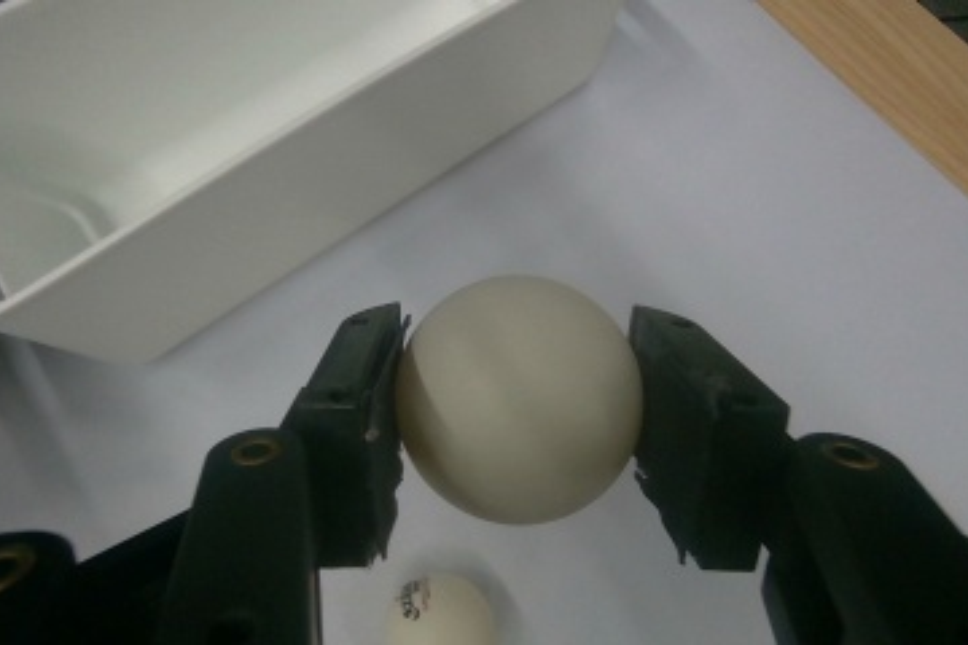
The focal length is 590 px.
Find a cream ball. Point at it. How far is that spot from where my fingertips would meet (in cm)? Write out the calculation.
Where the fingertips would meet: pixel (502, 356), depth ~ 11.2 cm
Cream ball: pixel (514, 396), depth ~ 8.7 cm
Forward = object depth - fingertip depth = 8.7 - 11.2 = -2.5 cm
Right of the fingertips ~ 0.0 cm
Down from the fingertips ~ 0.5 cm
Distance = sqrt(forward**2 + right**2 + down**2) = sqrt((-2.5)**2 + 0.0**2 + 0.5**2) = 2.5 cm
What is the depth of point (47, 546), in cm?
6.1
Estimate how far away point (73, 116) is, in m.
0.230
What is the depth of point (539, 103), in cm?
26.8
